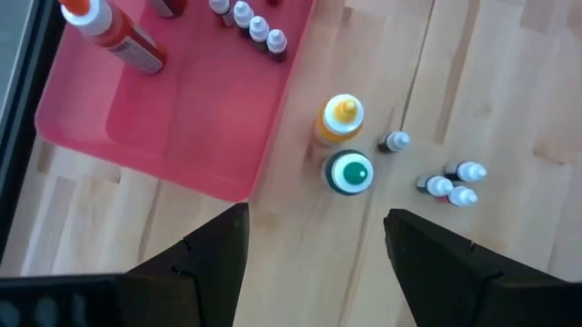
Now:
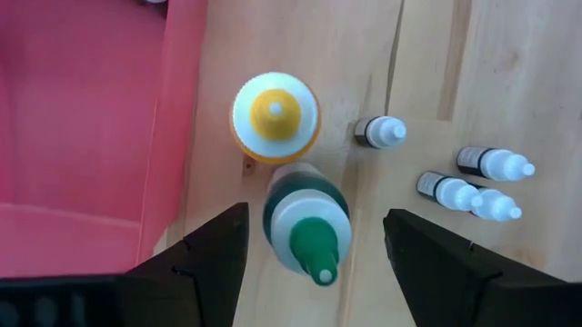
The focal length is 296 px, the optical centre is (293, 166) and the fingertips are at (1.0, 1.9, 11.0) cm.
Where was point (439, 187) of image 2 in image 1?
[429, 181]
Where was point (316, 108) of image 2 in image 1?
[363, 113]
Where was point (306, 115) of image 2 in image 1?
[360, 113]
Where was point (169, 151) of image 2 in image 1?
[272, 133]
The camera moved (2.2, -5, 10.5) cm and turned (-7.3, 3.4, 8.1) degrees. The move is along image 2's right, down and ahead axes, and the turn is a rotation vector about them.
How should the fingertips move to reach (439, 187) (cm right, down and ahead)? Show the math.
In image 1: (429, 181)
Lens distortion: small
With the camera's turn undone = (429, 181) rotated by (7.3, -3.4, -8.1) degrees = (407, 126)
Parallax in y = 126 − 187 = -61 px
Pixels from centre = 126 − 166 = -40 px
Depth = (focal length × move down − pixels from centre × move ahead) / parallax = (296 × (-5) − (-40) × 10.5) / (-61) = (-1480 − (-420)) / (-61) = -1060 / (-61) = 17.4 cm
Right of the camera = (x − centre x) × depth / focal length = (439 − 293) × 17.4 / 296 = 8.6 cm
Down from the camera = (y − centre y) × depth / focal length = (187 − 166) × 17.4 / 296 = 1.2 cm
From the fingertips = (right, down, depth) − fingertips = (8.6, 1.2, 17.4) − (1.0, 1.9, 11.0) = (7.6, -0.7, 6.4) cm
Would closing now pinch that exact spot? no
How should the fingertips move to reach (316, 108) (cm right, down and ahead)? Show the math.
In image 1: (363, 113)
Lens distortion: small
With the camera's turn undone = (363, 113) rotated by (7.3, -3.4, -8.1) degrees = (336, 65)
Parallax in y = 65 − 108 = -43 px
Pixels from centre = 65 − 166 = -101 px
Depth = (focal length × move down − pixels from centre × move ahead) / parallax = (296 × (-5) − (-101) × 10.5) / (-43) = (-1480 − (-1060.5)) / (-43) = -419.5 / (-43) = 9.8 cm
Right of the camera = (x − centre x) × depth / focal length = (316 − 293) × 9.8 / 296 = 0.8 cm
Down from the camera = (y − centre y) × depth / focal length = (108 − 166) × 9.8 / 296 = -1.9 cm
From the fingertips = (right, down, depth) − fingertips = (0.8, -1.9, 9.8) − (1.0, 1.9, 11.0) = (-0.2, -3.8, -1.2) cm
Would closing now pinch that exact spot? no
